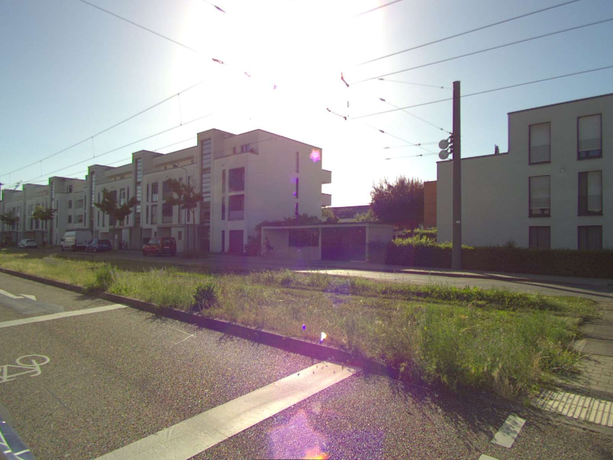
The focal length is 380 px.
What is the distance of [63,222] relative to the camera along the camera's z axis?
71.4m

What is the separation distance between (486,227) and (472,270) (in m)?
4.28

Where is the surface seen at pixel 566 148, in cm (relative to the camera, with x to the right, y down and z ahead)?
(1408, -431, 2124)

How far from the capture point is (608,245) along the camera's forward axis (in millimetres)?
20027

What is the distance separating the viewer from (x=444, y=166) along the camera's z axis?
2543cm

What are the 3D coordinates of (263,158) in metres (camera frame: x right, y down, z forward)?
(-4.46, -7.09, 39.17)

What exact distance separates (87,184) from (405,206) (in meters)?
59.0

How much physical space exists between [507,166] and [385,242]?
8479 millimetres

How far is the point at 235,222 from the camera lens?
1512 inches

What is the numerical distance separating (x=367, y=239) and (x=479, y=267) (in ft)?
22.8

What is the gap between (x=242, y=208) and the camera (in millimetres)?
40019

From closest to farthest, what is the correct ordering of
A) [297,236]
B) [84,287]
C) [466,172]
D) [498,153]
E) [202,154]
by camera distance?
[84,287], [466,172], [498,153], [297,236], [202,154]

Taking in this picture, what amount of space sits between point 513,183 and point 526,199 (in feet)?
3.78

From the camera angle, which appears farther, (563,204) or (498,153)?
(498,153)

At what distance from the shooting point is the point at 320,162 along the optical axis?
153ft

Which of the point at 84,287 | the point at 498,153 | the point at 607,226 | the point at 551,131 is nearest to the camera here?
the point at 84,287

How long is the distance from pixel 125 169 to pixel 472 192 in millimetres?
50554

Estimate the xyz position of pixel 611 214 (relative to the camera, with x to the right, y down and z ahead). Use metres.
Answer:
(15.50, -0.78, 19.96)

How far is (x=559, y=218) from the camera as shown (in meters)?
21.4

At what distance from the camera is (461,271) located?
19.6m

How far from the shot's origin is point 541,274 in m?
18.5

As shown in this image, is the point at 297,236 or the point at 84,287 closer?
the point at 84,287

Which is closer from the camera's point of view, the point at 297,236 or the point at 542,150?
the point at 542,150
